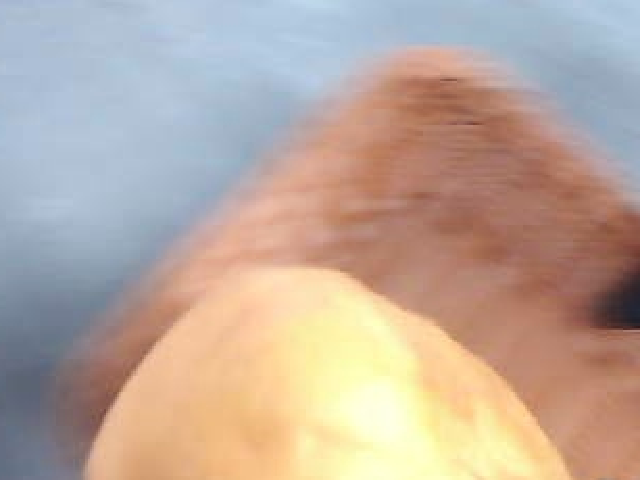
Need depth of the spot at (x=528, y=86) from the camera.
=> 537 mm
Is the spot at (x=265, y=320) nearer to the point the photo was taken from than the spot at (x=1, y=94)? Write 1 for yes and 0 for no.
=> 1
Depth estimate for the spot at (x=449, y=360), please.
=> 112 mm
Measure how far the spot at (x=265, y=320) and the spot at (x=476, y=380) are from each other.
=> 27 mm
